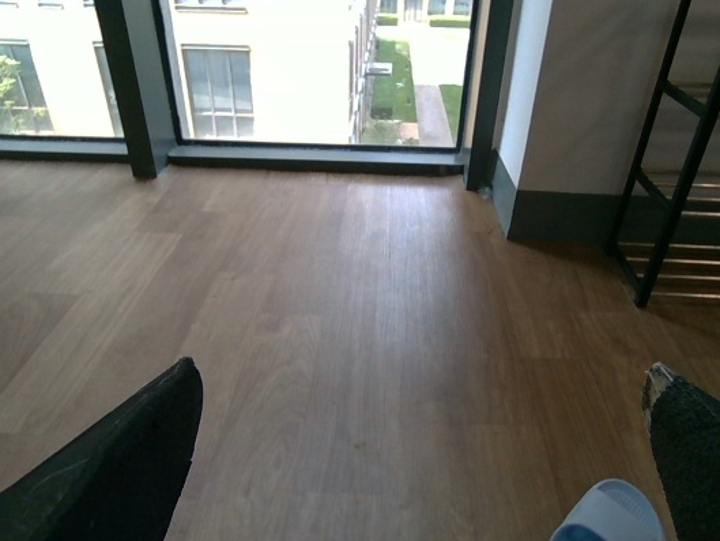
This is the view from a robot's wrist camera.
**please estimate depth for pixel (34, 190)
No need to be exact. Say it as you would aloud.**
Four feet

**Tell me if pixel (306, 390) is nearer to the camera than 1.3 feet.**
No

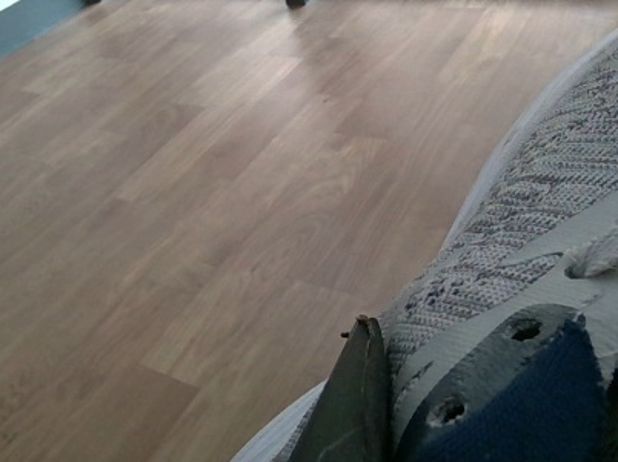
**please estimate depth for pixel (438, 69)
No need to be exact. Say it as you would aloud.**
Four feet

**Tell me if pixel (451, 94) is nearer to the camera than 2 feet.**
No

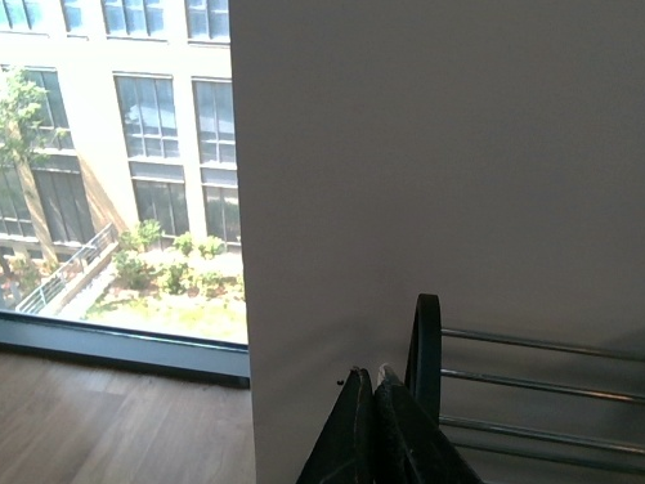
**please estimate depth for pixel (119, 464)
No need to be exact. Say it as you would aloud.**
Three feet

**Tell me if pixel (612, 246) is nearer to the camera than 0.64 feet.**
No

